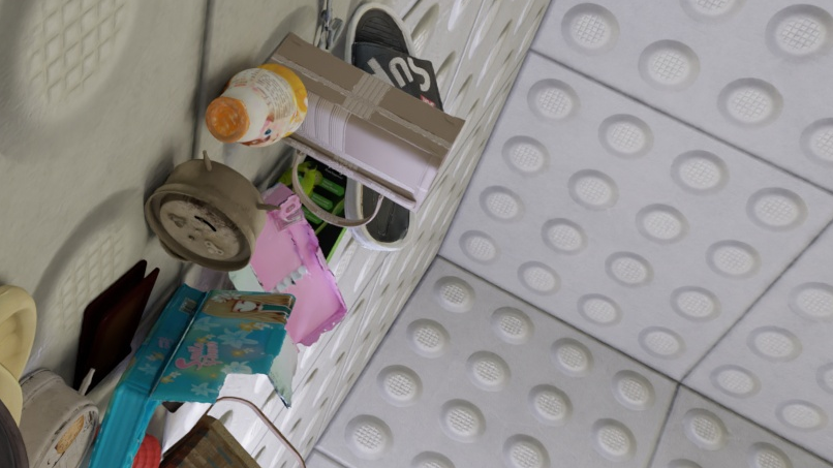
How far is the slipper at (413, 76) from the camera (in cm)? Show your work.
Edge pixels: (388, 8), (390, 251)
True size parallel to the image plane: about 25.7 cm
Size in pixels = sqrt((390 - 388)^2 + (251 - 8)^2) = 243 px
Focal length: about 950 px
Depth = focal length * true size / size in pixels = 950 * 25.7 / 243 = 100.5 cm
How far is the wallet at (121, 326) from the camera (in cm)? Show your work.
Edge pixels: (131, 266), (84, 392)
True size parallel to the image plane: about 11.4 cm
Size in pixels = sqrt((131 - 84)^2 + (392 - 266)^2) = 134 px
Depth = focal length * true size / size in pixels = 950 * 11.4 / 134 = 80.8 cm
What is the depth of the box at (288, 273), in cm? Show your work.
Edge pixels: (276, 185), (288, 405)
True size parallel to the image plane: about 24.1 cm
Size in pixels = sqrt((288 - 276)^2 + (405 - 185)^2) = 220 px
Depth = focal length * true size / size in pixels = 950 * 24.1 / 220 = 104.1 cm
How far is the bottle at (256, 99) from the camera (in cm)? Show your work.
Edge pixels: (206, 108), (308, 108)
True size parallel to the image plane: about 8.2 cm
Size in pixels = 308 - 206 = 102 px
Depth = focal length * true size / size in pixels = 950 * 8.2 / 102 = 76.4 cm
